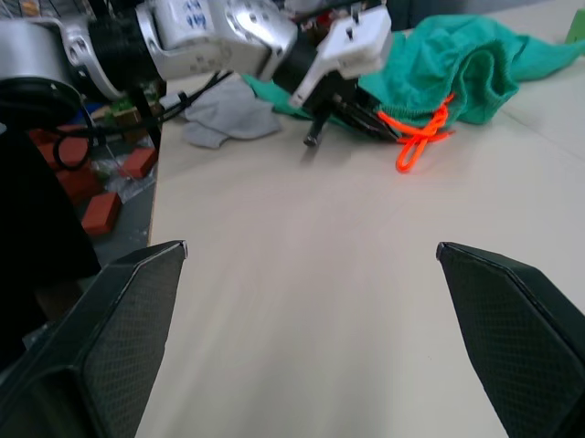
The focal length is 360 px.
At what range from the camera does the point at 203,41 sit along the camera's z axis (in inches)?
10.99

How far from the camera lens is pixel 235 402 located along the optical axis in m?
0.183

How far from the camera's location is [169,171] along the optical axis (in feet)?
1.207

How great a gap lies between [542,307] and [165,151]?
398 millimetres

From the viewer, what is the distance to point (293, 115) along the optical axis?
1.390 ft

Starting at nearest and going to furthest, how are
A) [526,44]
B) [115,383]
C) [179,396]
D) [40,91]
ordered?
[115,383] < [179,396] < [40,91] < [526,44]

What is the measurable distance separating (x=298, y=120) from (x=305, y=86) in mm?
105

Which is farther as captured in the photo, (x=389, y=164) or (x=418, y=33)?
(x=418, y=33)

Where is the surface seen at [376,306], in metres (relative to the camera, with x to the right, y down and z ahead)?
(0.050, 0.054, 0.213)

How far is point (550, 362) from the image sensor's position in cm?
6.1

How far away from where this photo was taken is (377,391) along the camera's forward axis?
17.7 cm

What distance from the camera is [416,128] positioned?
1.111 feet

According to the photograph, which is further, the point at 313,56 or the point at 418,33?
the point at 418,33

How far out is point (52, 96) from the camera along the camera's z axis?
268 millimetres

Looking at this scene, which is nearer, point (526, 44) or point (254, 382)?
point (254, 382)

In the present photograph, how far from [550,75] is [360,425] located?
445 millimetres

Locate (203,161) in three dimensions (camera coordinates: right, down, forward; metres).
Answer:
(-0.094, -0.058, 0.374)

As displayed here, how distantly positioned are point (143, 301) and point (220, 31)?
0.264 m

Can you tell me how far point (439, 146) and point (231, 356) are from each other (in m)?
0.259

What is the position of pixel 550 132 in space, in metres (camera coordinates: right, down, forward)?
(0.237, -0.077, 0.324)

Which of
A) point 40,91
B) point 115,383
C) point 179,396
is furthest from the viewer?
point 40,91

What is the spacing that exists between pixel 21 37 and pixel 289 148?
0.233m

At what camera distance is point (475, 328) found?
0.084 m
